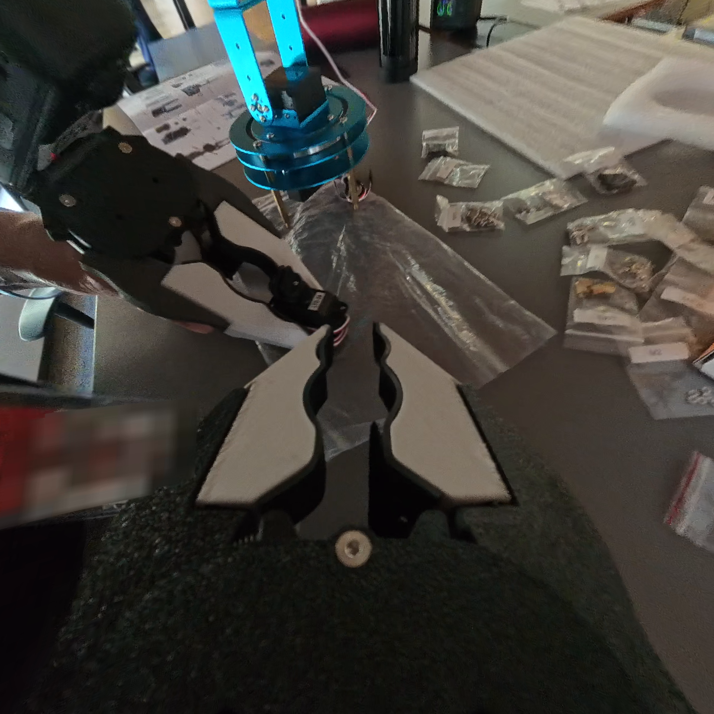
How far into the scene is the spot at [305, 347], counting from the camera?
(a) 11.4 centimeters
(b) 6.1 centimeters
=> (a)
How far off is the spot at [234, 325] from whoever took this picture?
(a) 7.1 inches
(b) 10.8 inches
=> (a)
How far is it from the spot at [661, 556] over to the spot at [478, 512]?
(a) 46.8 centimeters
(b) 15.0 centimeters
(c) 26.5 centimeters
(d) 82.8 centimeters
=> (b)
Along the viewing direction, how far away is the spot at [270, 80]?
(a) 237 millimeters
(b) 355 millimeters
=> (a)
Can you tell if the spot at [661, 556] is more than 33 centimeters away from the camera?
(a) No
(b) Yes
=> (a)
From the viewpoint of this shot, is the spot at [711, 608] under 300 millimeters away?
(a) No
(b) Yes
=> (b)
